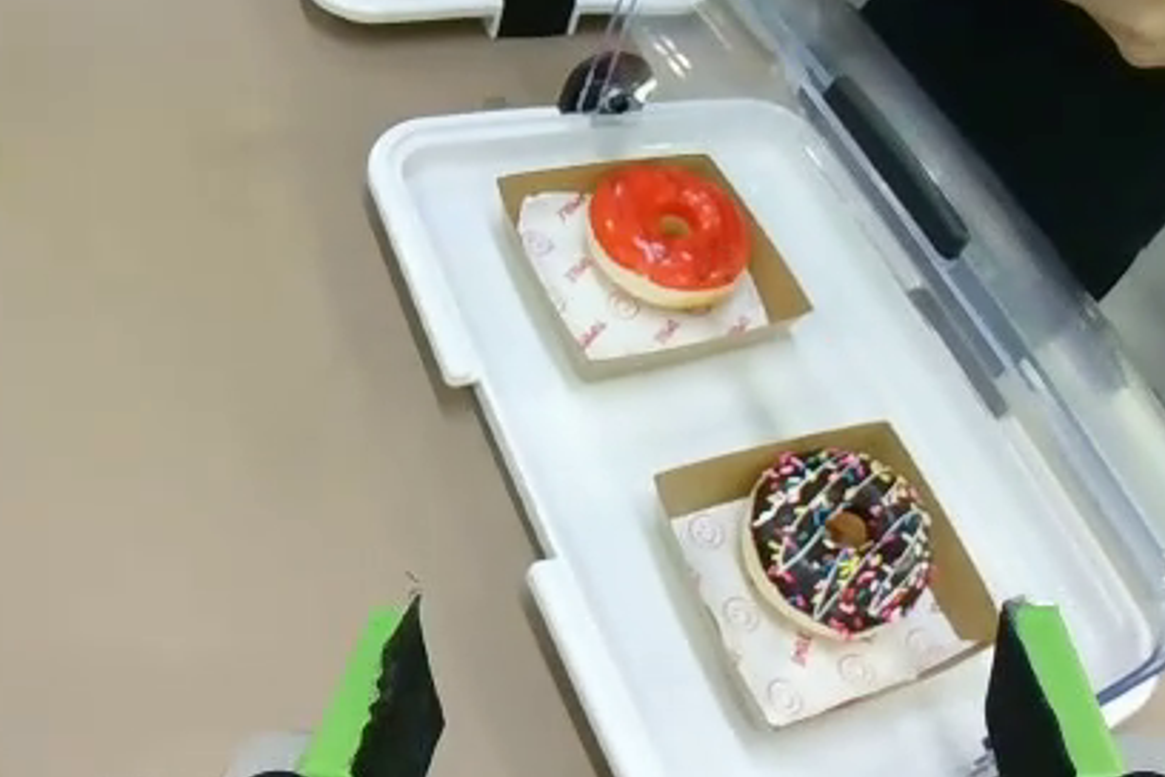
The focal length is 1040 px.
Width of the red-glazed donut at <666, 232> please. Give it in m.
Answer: 0.091 m
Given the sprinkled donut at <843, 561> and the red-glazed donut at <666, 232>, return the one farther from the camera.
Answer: the red-glazed donut
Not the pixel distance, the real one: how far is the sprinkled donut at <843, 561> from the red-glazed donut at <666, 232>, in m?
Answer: 0.214 m
